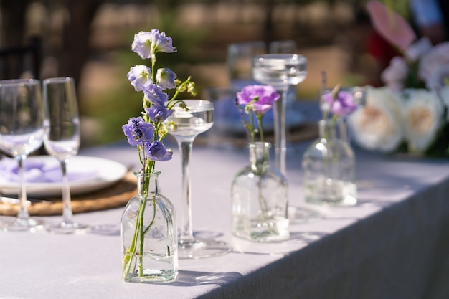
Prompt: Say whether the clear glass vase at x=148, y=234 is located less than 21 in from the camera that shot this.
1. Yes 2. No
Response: 2

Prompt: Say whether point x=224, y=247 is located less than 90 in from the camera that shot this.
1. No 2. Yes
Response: 2

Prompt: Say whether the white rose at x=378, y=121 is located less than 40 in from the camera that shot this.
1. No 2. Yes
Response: 1

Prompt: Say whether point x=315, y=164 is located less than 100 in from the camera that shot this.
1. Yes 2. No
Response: 1

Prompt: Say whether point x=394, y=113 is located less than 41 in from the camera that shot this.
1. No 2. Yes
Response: 1

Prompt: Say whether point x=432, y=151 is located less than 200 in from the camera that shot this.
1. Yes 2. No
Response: 1

